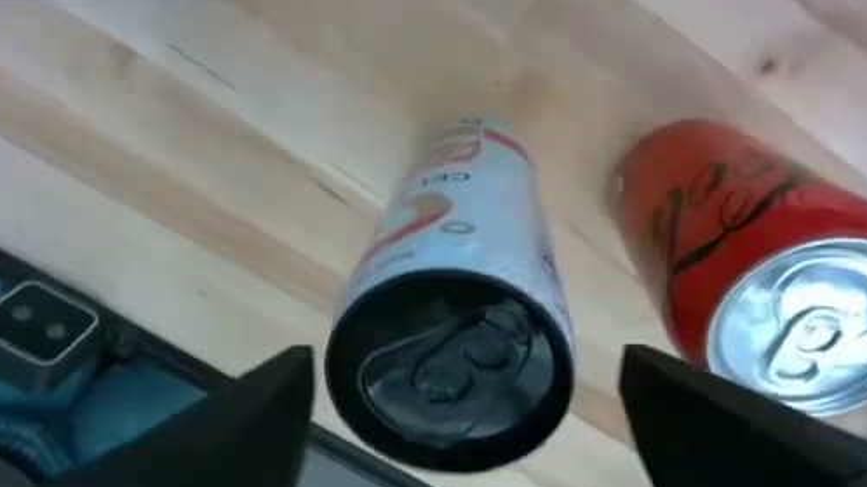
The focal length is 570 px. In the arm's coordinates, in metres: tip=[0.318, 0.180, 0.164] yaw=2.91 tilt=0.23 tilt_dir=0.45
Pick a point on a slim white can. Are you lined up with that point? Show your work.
Slim white can: at (457, 324)
Spot straight below the gripper: (486, 338)
Offset right in the image ≈ -0.007 m
Offset up in the image ≈ 0.003 m
Image right, in the arm's axes = (cos(yaw), sin(yaw)) = (cos(2.91), sin(2.91)) = (-0.973, 0.230)
Image up, in the arm's axes = (-sin(yaw), cos(yaw)) = (-0.230, -0.973)
Move = offset right × image right + offset up × image up = -0.007 × (-0.973, 0.230) + 0.003 × (-0.230, -0.973) = (0.006, -0.005) m
Goal = tip + move = (0.318, 0.180) + (0.006, -0.005) = (0.324, 0.175) m
Distance to move = √(0.006² + (-0.005)²) = 0.008 m
Lined up (within 0.02 m)? 0.008 < 0.02, so yes
